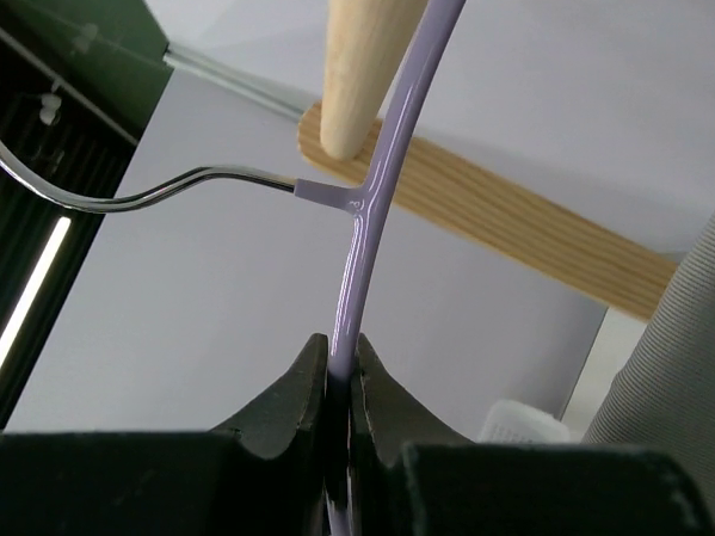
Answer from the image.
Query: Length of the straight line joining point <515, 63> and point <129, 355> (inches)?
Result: 31.0 in.
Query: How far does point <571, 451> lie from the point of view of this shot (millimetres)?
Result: 34 mm.
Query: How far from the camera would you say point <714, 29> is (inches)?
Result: 13.7 in.
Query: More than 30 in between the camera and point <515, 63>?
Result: No.
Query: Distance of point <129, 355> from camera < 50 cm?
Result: No.
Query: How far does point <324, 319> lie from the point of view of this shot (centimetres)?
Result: 89.2 cm.
